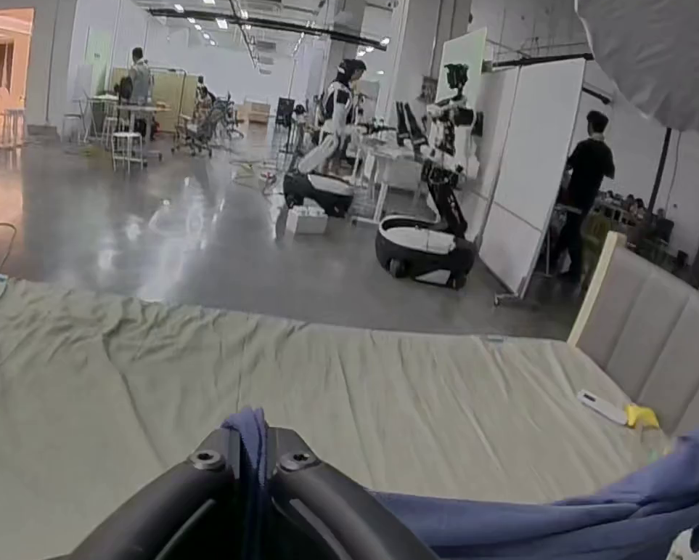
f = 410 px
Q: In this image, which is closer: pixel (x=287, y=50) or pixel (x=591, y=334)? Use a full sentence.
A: The nearer to the camera, of pixel (x=287, y=50) and pixel (x=591, y=334), is pixel (x=591, y=334).
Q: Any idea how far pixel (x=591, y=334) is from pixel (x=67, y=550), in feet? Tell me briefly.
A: Straight-line distance, pixel (x=591, y=334) to pixel (x=67, y=550): 4.7 feet.
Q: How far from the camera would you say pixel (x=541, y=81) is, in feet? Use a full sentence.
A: In this image, the depth of pixel (x=541, y=81) is roughly 9.2 feet.
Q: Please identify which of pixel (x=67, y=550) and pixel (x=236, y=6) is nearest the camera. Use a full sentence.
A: Out of pixel (x=67, y=550) and pixel (x=236, y=6), closest to the camera is pixel (x=67, y=550).
